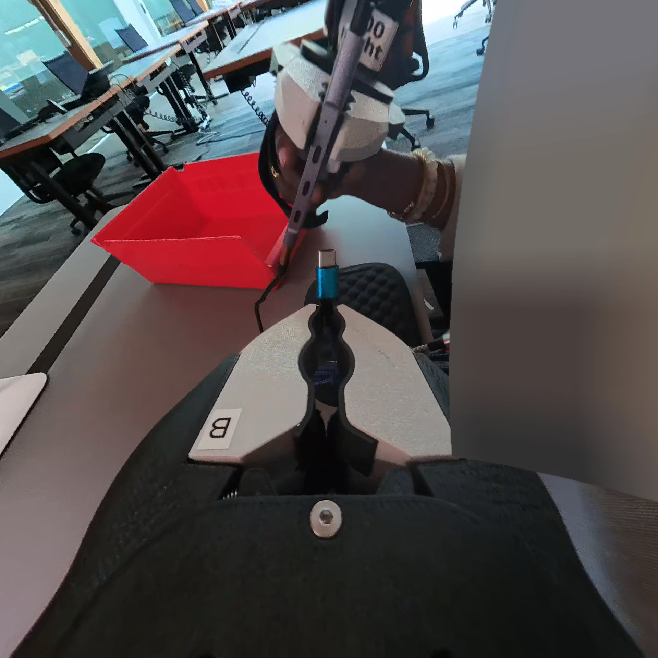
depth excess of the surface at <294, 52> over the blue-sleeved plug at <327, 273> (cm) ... 5
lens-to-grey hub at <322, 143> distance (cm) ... 13
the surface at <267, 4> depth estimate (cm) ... 201
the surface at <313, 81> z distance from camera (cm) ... 15
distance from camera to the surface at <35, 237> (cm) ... 291
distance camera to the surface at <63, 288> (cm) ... 57
